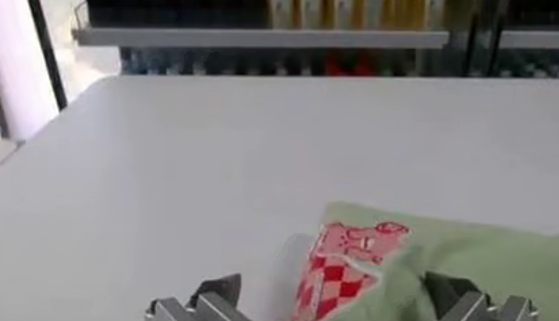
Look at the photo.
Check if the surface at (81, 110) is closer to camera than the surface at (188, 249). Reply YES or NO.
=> NO
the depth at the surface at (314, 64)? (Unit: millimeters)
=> 1263 millimetres
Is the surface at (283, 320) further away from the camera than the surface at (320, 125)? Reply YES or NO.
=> NO
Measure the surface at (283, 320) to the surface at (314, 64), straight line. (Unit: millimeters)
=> 1066 millimetres
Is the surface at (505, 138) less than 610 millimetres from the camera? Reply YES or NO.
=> YES
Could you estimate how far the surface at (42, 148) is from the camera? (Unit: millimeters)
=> 436 millimetres
